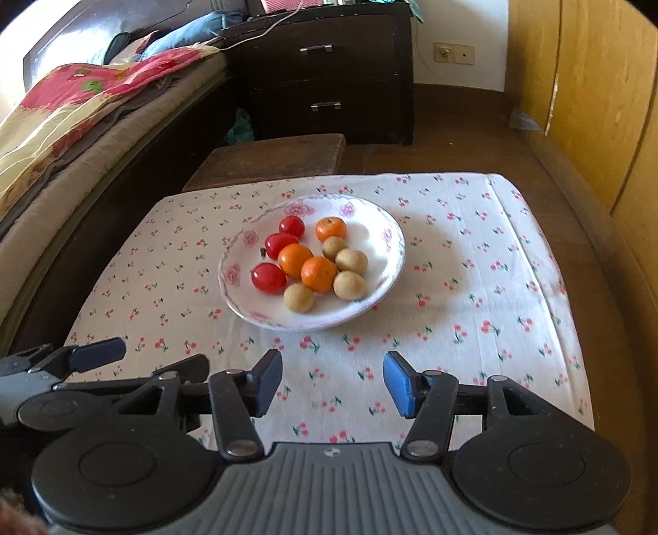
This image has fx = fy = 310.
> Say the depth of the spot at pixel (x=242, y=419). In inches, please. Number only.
3
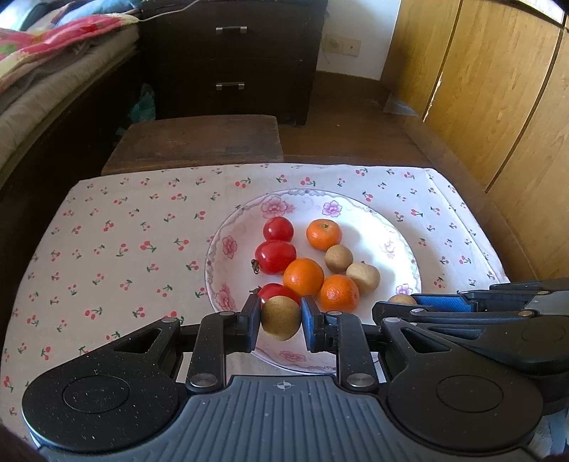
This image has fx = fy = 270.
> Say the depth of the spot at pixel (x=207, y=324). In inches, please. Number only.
4
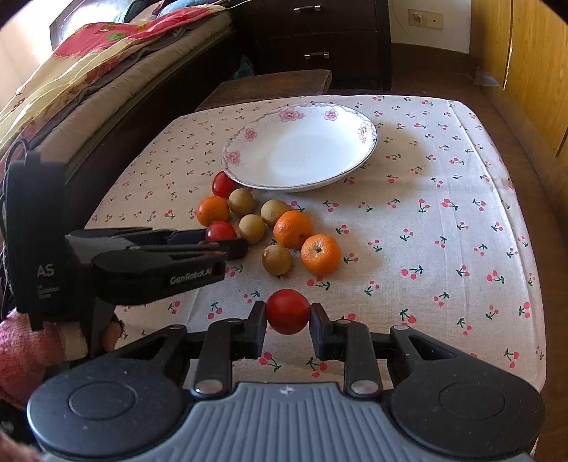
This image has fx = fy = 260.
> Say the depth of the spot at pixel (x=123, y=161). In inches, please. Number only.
17
